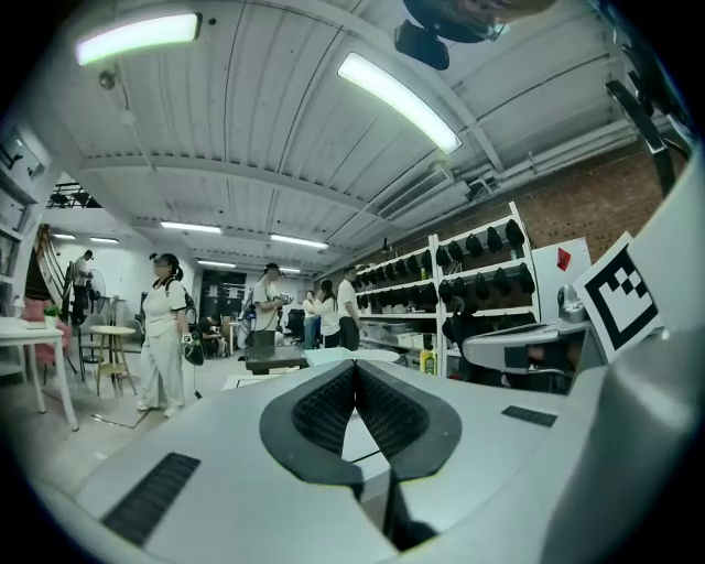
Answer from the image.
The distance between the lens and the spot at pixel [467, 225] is 2367 mm.
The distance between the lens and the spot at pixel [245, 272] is 5523 mm.
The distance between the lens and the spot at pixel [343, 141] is 1728 mm.
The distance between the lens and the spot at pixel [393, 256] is 3168 mm.
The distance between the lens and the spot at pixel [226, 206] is 2770 mm.
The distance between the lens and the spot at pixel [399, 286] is 2589 mm.
